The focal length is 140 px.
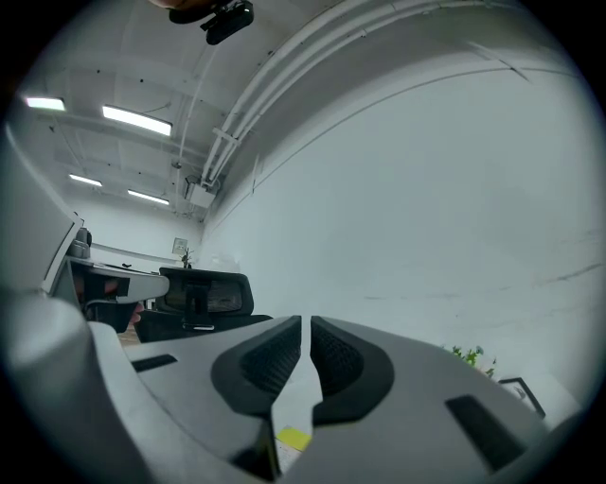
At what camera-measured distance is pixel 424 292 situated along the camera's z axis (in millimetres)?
375

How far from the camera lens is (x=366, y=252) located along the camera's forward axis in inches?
21.83

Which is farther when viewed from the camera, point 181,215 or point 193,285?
point 181,215

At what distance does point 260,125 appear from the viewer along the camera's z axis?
1982mm

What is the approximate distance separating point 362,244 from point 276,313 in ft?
2.276

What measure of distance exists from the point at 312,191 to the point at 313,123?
78.1 centimetres

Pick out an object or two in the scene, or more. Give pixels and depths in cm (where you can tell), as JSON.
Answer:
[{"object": "narrow slit", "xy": [305, 322], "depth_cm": 69.2}, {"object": "yellow strip", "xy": [294, 438]}]

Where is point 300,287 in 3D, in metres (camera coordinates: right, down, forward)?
(-0.023, 0.244, 0.770)

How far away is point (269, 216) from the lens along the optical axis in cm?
119.3

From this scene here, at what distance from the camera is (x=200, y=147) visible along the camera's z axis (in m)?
2.262

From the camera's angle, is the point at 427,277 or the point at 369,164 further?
the point at 369,164

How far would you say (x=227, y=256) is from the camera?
4.729 feet

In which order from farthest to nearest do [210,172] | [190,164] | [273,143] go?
[190,164] → [210,172] → [273,143]

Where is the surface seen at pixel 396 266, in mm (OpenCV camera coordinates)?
(331, 80, 463)

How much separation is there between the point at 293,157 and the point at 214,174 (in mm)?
1804

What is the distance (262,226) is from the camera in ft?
4.056

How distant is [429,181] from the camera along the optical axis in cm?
41.5

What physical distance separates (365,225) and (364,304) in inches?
12.93
